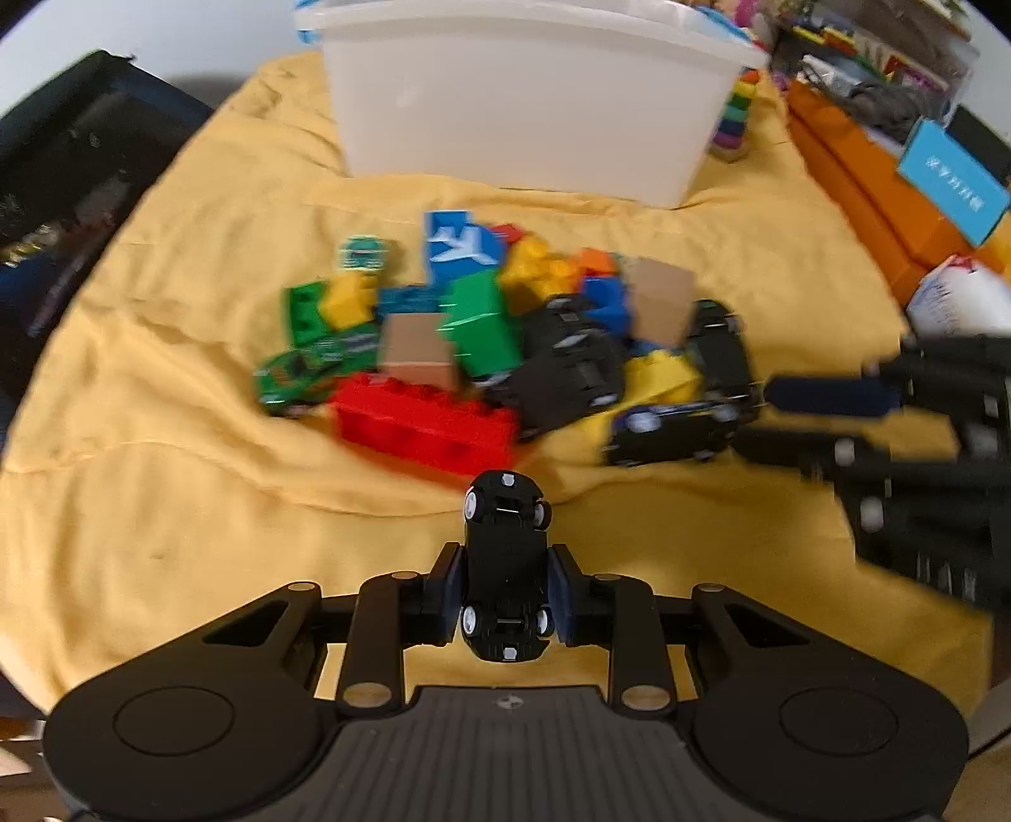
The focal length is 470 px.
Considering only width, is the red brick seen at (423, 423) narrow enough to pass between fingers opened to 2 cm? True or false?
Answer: False
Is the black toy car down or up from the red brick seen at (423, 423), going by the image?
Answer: Down
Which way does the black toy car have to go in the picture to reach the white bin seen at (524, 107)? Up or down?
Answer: Up
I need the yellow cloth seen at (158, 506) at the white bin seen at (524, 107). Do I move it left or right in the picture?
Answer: Right
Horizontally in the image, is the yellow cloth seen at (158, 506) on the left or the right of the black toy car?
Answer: Left
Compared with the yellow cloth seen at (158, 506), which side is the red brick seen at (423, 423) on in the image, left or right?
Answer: Right
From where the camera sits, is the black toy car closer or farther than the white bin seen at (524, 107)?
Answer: Closer
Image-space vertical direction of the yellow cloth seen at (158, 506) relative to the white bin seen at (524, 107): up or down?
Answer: Down
